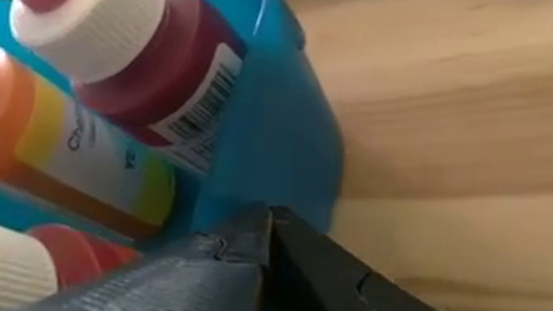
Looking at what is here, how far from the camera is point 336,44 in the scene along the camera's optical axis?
18.0cm

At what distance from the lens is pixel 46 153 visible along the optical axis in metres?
0.13

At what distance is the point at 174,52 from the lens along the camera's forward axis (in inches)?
4.51

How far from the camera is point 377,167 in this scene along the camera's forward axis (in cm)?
15.7

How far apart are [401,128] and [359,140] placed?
1.3cm

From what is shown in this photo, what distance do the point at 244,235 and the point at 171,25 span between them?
0.05 metres

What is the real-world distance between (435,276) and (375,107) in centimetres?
5.3

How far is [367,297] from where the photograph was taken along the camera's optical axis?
0.227 ft

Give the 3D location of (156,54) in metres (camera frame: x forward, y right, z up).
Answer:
(0.114, -0.027, 0.023)

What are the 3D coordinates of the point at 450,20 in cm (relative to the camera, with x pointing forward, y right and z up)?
(16.5, 5.3, 4.2)

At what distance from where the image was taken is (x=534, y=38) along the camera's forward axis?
15.2 centimetres

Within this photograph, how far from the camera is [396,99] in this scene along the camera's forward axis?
0.534ft

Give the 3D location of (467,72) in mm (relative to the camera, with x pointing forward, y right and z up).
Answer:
(156, 55, 24)

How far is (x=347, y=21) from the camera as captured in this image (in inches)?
7.16

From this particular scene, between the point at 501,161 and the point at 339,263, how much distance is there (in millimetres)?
82

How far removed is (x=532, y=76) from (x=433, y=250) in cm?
5.4

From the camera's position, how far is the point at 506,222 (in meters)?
0.14

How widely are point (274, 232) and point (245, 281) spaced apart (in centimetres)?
2.1
